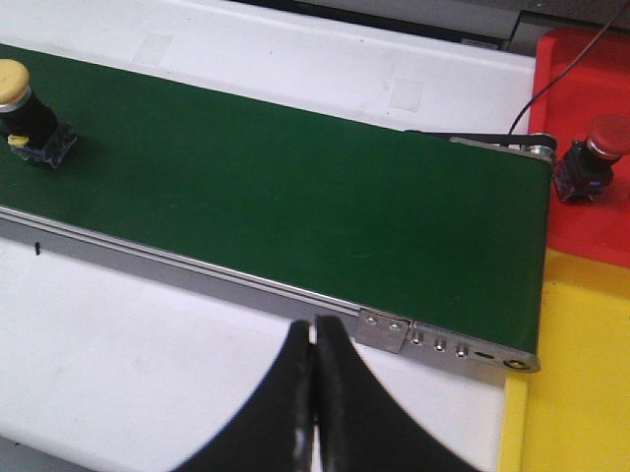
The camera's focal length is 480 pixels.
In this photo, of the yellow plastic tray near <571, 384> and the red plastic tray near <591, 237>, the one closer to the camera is the yellow plastic tray.
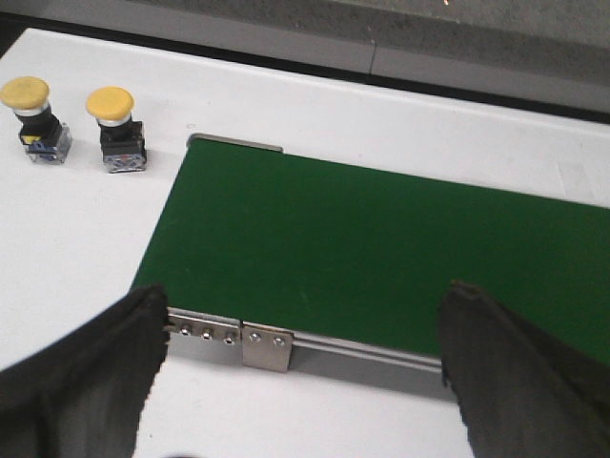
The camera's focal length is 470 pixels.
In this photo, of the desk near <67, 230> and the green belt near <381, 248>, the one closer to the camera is the green belt.
